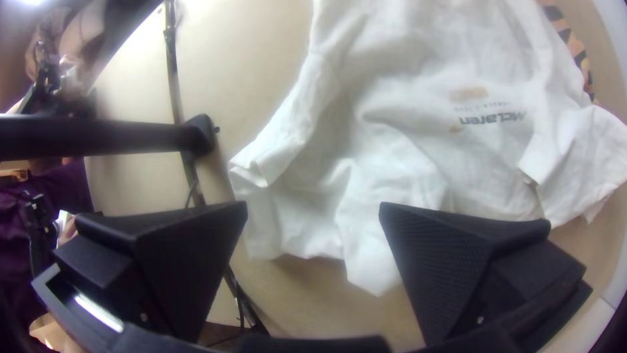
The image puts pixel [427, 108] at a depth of 16.5 cm.
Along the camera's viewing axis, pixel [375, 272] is 14.2 cm out.
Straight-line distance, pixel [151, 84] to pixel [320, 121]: 25.4 cm.
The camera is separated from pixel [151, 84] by 24.4 cm.
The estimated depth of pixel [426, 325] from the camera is 6.9 cm.
